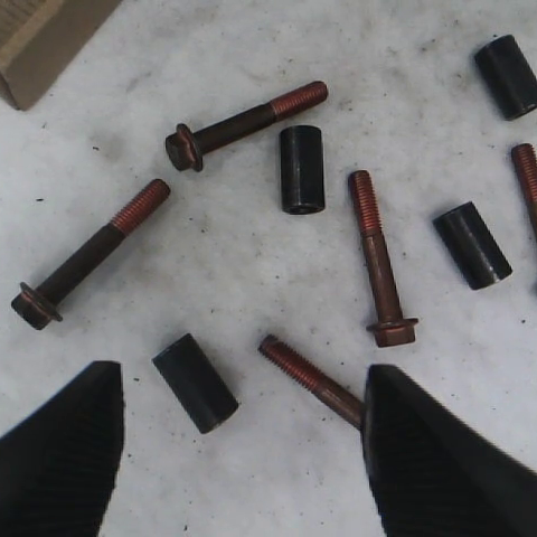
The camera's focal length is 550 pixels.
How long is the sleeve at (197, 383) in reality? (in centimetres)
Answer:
That's around 3.4 cm.
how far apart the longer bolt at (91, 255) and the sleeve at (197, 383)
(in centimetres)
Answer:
The distance is about 6.2 cm.
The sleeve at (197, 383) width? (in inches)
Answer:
I'd put it at 0.6 in.
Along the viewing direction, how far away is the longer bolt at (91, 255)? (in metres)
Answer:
Around 0.210 m.
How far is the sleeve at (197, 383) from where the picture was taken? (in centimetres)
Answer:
It's about 20.1 cm away.
